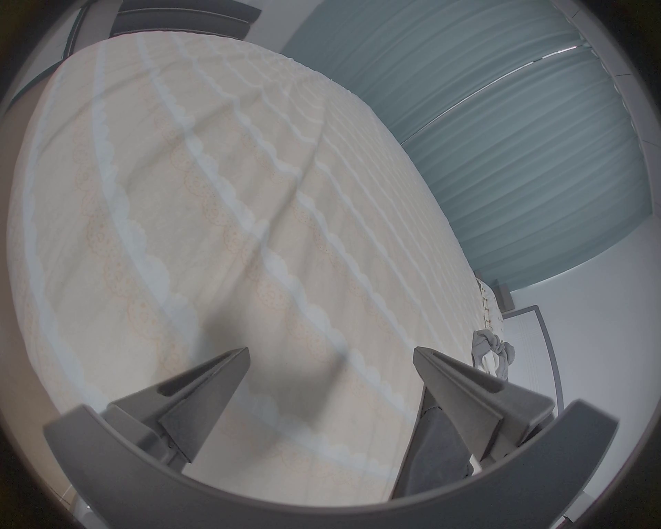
Query: Which is further into the scene, pixel (233, 408) or pixel (238, 211)?
Result: That's pixel (238, 211).
Query: How far is pixel (386, 410) from where the picture was taken?
Result: About 6.0 in from the camera.
Query: Do you think pixel (365, 155) or pixel (336, 206) is closer to the camera?
Result: Pixel (336, 206) is closer to the camera.
